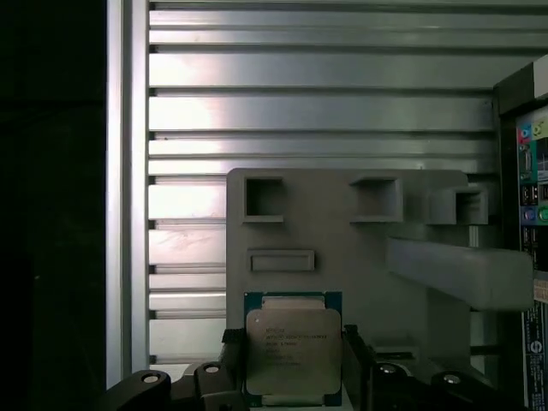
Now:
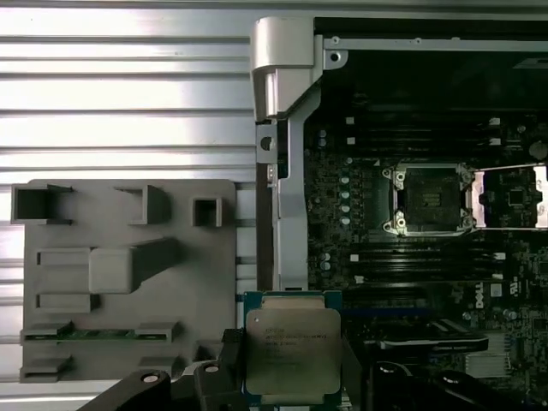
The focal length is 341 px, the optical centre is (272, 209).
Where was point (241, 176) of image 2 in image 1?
[472, 167]
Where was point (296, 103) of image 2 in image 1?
out of view
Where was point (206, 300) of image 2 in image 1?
[439, 309]
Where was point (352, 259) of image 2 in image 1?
out of view
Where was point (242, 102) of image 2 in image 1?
[471, 81]
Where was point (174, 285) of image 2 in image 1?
[402, 293]
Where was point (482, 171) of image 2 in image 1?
out of view
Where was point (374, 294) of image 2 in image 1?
out of view
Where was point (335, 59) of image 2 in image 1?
out of view
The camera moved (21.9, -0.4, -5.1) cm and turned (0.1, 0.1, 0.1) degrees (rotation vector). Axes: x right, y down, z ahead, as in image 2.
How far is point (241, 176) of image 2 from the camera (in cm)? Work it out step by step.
Match in image 1: (472, 167)
Lens distortion: small
Without the rotation = (472, 167) rotated by (-0.1, -0.1, -0.1) degrees = (471, 167)
Shift in x = 471 - 241 = 230 px
Pixels from centre = 471 - 272 = 199 px
Depth = (focal length * move right - pixels from centre * move ahead) / shift = (341 * 21.9 - 199 * (-5.1)) / 230 = (7467.9 - (-1014.9)) / 230 = 8482.8 / 230 = 36.9 cm
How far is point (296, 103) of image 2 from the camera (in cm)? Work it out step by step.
Match in image 1: out of view, so can't triangulate
Depth ≈ 20.6 cm
